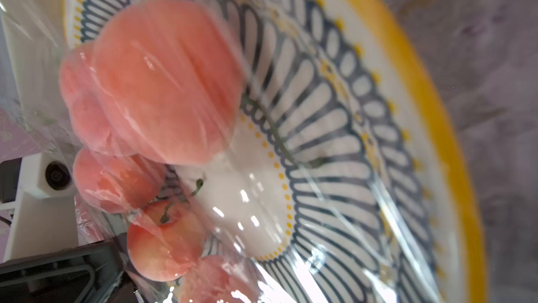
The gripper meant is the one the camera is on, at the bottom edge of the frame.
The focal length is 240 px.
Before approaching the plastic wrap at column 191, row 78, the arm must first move 1.8 centimeters to the left and 7.8 centimeters up.
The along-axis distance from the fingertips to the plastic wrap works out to 1.1 centimeters.
